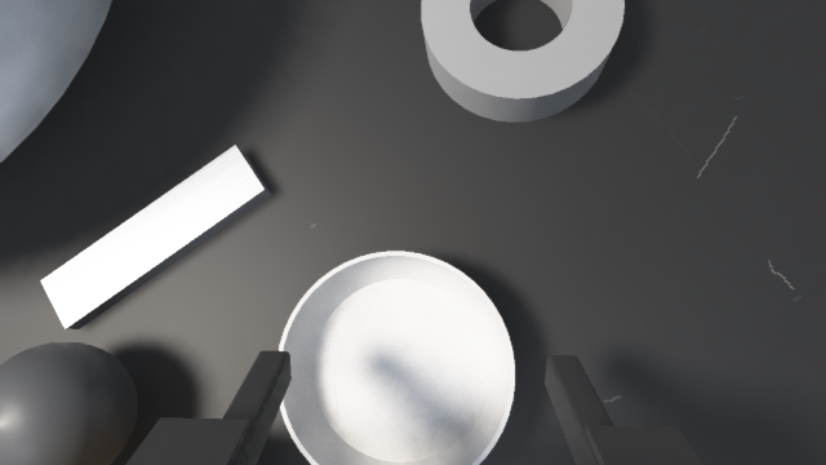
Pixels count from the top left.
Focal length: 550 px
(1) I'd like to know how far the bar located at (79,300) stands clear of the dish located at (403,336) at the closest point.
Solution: About 4.0 cm.
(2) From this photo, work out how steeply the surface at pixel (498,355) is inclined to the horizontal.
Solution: About 67°.
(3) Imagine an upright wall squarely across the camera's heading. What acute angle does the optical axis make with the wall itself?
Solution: About 13°.
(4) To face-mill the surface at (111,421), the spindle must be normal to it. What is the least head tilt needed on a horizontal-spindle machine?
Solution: About 13°.
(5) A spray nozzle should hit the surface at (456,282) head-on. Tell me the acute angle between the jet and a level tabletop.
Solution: About 20°.
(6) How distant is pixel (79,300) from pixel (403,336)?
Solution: About 11.0 cm.
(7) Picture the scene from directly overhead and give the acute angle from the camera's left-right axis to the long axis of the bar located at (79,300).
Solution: About 35°.
